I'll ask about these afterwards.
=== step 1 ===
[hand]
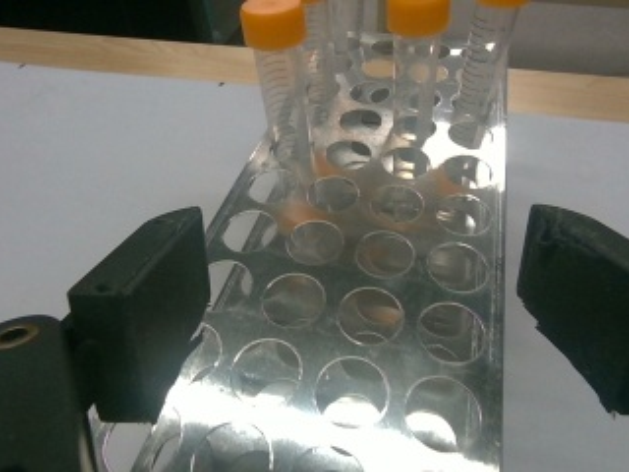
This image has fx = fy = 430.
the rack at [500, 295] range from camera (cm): 12.8
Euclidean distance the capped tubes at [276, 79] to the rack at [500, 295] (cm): 10.5
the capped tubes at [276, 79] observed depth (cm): 15.2
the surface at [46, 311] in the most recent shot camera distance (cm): 22.3
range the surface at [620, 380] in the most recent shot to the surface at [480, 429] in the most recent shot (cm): 4.2
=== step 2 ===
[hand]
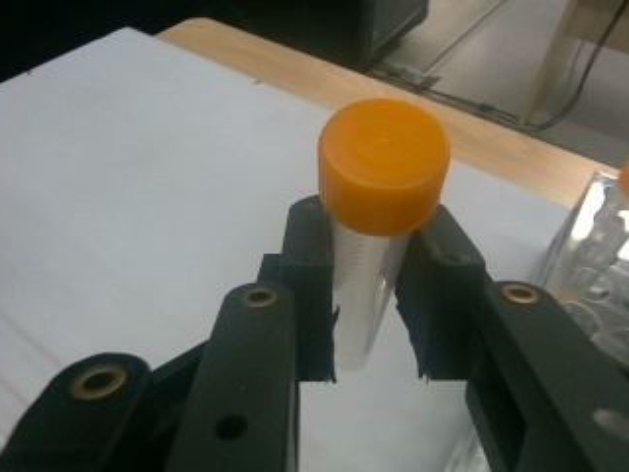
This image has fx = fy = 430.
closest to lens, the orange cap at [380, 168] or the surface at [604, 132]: orange cap at [380, 168]
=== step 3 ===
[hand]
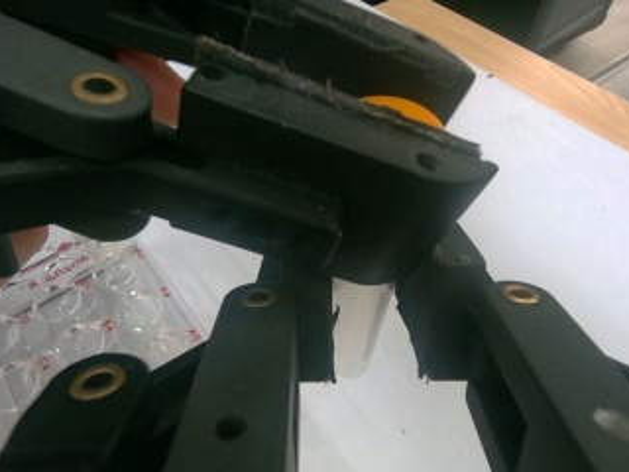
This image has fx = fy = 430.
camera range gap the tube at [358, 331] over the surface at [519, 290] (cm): 2.8
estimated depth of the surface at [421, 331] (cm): 8.3
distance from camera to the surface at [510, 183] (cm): 30.5
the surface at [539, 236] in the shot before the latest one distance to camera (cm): 30.2
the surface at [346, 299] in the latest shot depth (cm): 9.6
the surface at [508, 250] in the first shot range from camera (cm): 22.8
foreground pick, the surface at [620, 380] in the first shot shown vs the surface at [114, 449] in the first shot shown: surface at [620, 380] in the first shot shown
